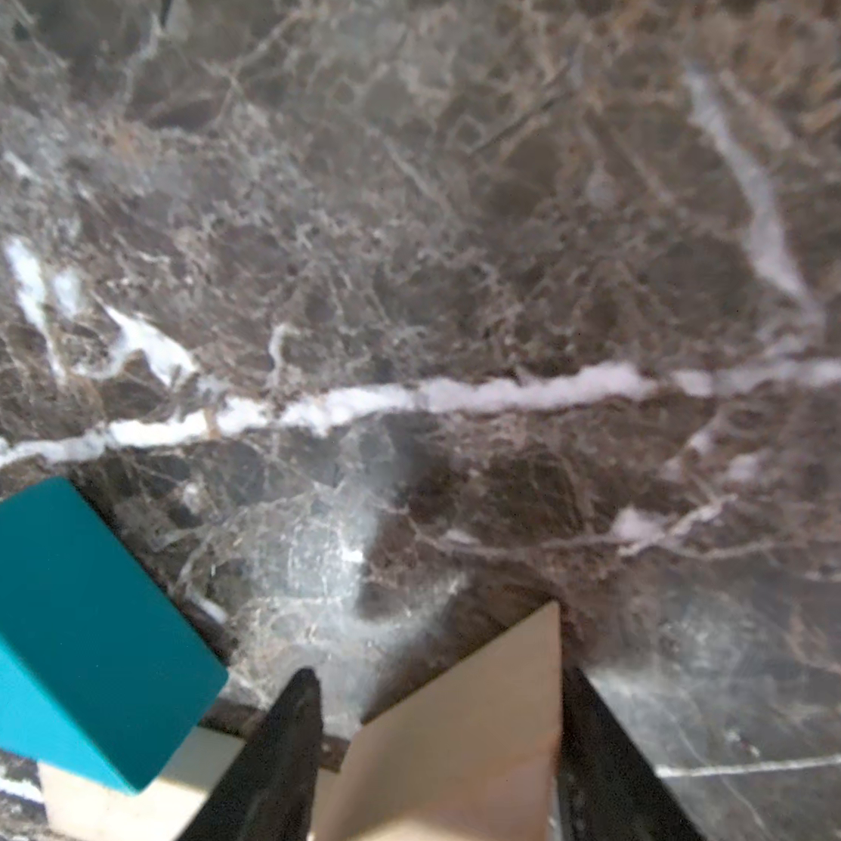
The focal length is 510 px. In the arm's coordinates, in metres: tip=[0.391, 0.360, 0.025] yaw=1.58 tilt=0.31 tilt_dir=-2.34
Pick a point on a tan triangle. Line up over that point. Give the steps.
Tan triangle: pixel (467, 731)
Spot straight below the gripper: (436, 699)
Error right in the picture ≈ 0.007 m
Error up in the picture ≈ 0.001 m
Picture right, in the arm's axes = (cos(yaw), sin(yaw)) = (cos(1.58), sin(1.58)) = (-0.009, 1.000)
Picture up, in the arm's axes = (-sin(yaw), cos(yaw)) = (-1.000, -0.009)
Move = error right × picture right + error up × picture up = 0.007 × (-0.009, 1.000) + 0.001 × (-1.000, -0.009) = (-0.001, 0.007) m
Target = tip + move = (0.391, 0.360) + (-0.001, 0.007) = (0.390, 0.367) m
Length of the move = √((-0.001)² + 0.007²) = 0.007 m
Lined up to begin with (within 0.02 m)? 0.007 < 0.02, so yes
